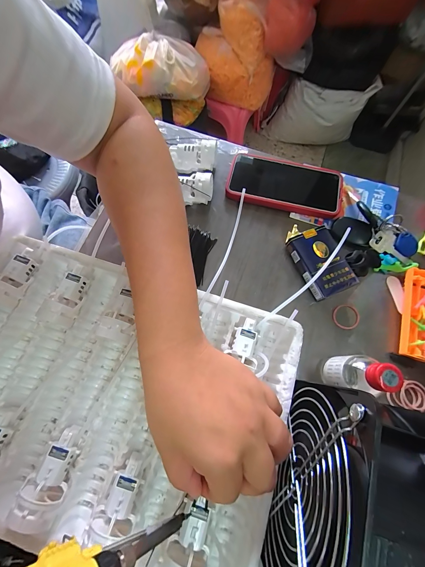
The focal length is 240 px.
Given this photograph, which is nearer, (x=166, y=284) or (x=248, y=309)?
(x=166, y=284)

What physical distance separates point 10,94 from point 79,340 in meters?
0.222

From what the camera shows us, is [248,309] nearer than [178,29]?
Yes

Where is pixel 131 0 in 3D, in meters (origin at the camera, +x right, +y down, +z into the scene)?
(-0.296, -1.042, 0.901)

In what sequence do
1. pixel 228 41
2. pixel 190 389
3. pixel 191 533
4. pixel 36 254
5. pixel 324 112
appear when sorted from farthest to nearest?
1. pixel 324 112
2. pixel 228 41
3. pixel 36 254
4. pixel 191 533
5. pixel 190 389

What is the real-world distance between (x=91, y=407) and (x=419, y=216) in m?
0.498

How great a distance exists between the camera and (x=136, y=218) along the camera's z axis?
204 mm

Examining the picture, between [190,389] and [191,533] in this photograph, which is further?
[191,533]

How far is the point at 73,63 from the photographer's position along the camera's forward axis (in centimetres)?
18.4

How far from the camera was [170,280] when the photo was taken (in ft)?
0.672

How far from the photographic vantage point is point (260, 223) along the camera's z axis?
344 millimetres

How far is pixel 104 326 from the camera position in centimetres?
23.8

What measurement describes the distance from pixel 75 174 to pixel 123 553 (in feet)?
2.792

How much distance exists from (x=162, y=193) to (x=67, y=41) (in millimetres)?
123

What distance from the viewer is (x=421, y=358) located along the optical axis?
0.276 metres

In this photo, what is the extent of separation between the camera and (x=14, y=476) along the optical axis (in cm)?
23.5

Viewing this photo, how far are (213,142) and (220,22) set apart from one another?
100.2cm

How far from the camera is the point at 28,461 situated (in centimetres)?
24.2

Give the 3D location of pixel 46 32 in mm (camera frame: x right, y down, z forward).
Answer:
(-115, -173, 169)

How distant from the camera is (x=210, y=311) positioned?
0.291 m

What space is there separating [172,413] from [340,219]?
0.318m

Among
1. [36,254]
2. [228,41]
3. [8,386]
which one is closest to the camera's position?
[8,386]

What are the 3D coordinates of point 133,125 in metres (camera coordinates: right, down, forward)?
(-0.073, -0.146, 0.226)
